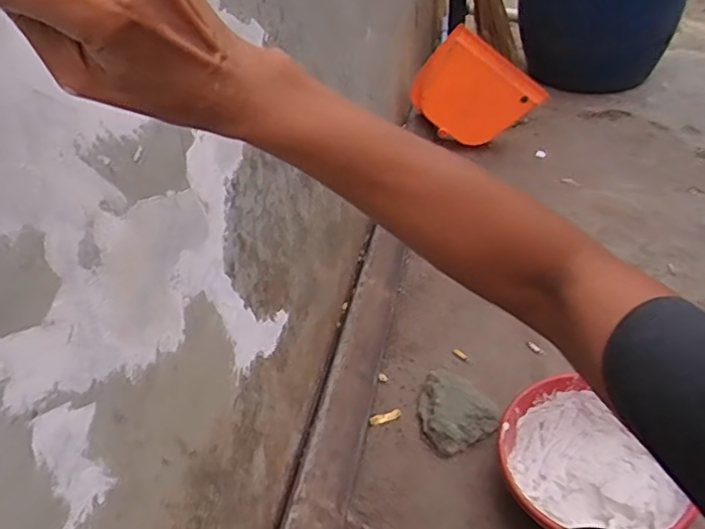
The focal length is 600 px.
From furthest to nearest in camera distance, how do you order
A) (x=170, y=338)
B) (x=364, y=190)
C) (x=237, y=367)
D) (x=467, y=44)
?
(x=467, y=44) > (x=237, y=367) > (x=170, y=338) > (x=364, y=190)

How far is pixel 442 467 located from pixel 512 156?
37.75 inches

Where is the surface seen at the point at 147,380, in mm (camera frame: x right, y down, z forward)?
(-156, 89, 474)

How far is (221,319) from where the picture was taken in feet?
1.925

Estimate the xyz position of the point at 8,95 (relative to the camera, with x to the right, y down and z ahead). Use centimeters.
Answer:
(-17.5, -8.6, 32.1)

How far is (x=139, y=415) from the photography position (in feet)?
1.529

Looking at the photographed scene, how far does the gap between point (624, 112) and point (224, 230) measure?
61.30 inches

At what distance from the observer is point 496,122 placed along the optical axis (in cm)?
152.5

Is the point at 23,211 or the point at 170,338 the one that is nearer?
the point at 23,211

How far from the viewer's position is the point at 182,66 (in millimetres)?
256

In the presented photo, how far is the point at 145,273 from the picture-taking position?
45.5 centimetres

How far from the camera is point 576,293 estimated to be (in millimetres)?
332

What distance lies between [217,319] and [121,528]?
19.3cm

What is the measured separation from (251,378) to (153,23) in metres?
0.489

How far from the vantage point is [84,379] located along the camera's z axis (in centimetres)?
39.8

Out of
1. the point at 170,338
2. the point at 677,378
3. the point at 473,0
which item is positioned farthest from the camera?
the point at 473,0

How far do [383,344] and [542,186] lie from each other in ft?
2.225

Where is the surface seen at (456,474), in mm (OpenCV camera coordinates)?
(157, 315, 897)

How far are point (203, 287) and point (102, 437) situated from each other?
0.158 meters

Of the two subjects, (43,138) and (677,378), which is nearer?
(677,378)

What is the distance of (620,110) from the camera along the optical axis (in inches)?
69.16

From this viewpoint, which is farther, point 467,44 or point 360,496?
point 467,44

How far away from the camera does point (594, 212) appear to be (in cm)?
137.8
